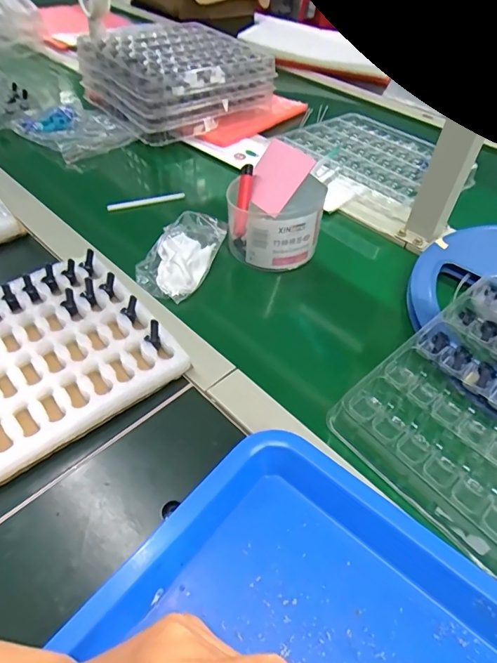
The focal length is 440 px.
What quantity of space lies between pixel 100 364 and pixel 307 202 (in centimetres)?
28.0

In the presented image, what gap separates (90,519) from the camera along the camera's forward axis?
0.32 meters

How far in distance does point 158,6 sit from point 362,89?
66.8 cm

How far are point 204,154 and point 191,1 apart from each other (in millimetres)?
703

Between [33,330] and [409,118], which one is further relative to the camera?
[409,118]

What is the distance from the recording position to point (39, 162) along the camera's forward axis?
82.6 centimetres

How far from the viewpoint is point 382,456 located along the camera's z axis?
34.5 centimetres

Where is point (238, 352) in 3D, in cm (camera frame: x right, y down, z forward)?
(-1.4, 3.0, 60.8)

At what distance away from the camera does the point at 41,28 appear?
895 millimetres

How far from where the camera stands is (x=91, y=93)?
753 millimetres

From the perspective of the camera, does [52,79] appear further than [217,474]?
Yes

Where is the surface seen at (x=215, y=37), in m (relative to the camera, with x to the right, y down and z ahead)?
(-0.060, -0.526, 0.788)

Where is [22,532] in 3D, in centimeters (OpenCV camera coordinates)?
(-15.8, 14.1, 30.8)

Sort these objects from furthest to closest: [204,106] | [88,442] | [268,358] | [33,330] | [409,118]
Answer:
[409,118] > [204,106] > [268,358] > [33,330] > [88,442]

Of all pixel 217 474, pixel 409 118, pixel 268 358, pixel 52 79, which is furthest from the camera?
pixel 52 79

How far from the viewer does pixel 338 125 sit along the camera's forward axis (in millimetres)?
752

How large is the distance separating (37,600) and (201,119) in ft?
2.18

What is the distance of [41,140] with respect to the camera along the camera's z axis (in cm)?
69.0

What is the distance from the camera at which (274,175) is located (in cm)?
49.0

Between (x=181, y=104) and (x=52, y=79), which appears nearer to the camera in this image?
(x=181, y=104)

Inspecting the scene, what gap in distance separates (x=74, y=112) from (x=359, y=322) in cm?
58.2

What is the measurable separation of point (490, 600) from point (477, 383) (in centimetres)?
17.5

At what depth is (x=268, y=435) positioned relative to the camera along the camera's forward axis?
33.1cm
